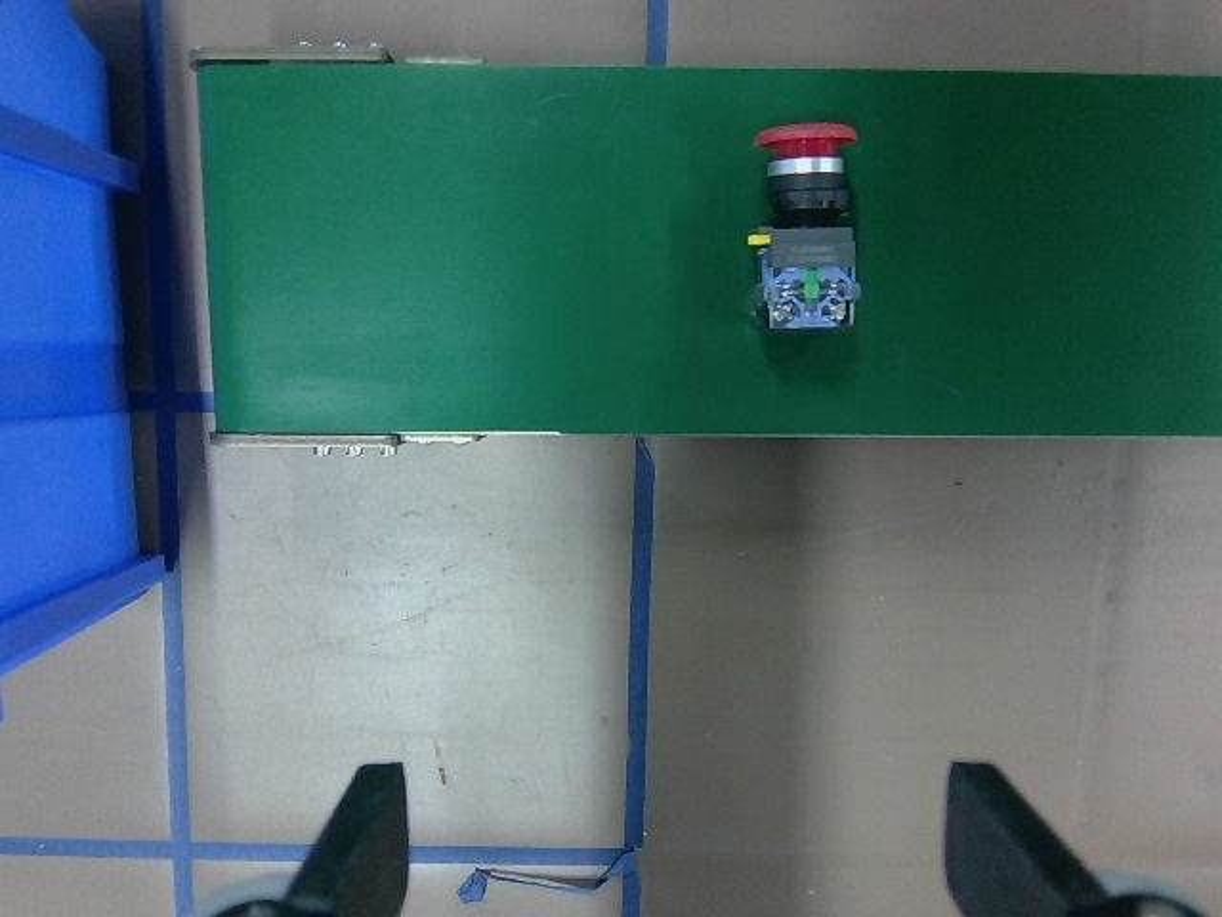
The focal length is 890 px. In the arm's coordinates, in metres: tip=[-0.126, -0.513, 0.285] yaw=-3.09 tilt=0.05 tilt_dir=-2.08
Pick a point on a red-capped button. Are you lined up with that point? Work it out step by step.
Red-capped button: at (821, 138)
Spot straight below the gripper: (631, 531)
Error right in the image ≈ 0.077 m
Error up in the image ≈ 0.169 m
Image right, in the arm's axes = (cos(yaw), sin(yaw)) = (cos(-3.09), sin(-3.09)) = (-0.999, -0.052)
Image up, in the arm's axes = (-sin(yaw), cos(yaw)) = (0.052, -0.999)
Move = error right · image right + error up · image up = 0.077 · (-0.999, -0.052) + 0.169 · (0.052, -0.999) = (-0.068, -0.173) m
New position = tip + move = (-0.126, -0.513) + (-0.068, -0.173) = (-0.194, -0.686) m
Length of the move = √((-0.068)² + (-0.173)²) = 0.186 m
Lined up (within 0.02 m)? 0.186 ≥ 0.02, so no
